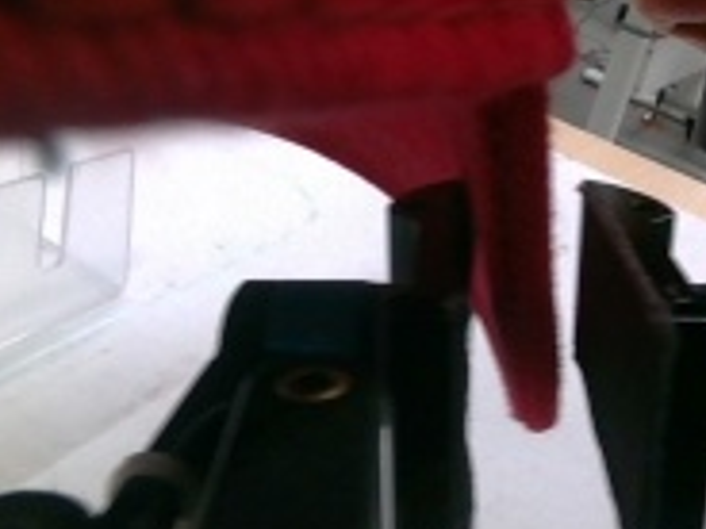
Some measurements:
1. Which has the larger distance to the camera, point (627,159) or point (51,201)?
Point (627,159)
2. Which has the larger distance to the camera, point (489,438) or point (320,385)?
Point (489,438)
3. Which has the larger distance to the camera, point (431,423) or point (335,251)?
Point (335,251)
